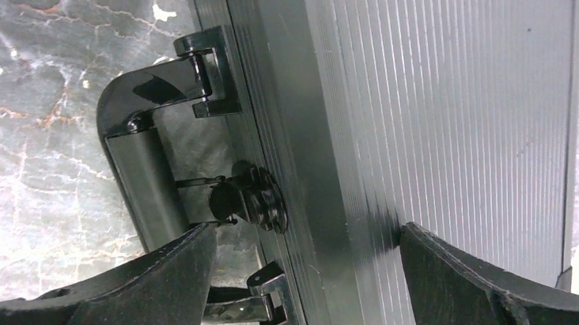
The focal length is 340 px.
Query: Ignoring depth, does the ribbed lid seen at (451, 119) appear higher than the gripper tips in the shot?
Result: Yes.
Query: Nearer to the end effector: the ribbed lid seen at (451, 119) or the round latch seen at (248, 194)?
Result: The round latch.
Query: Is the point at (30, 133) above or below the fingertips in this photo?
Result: Above.
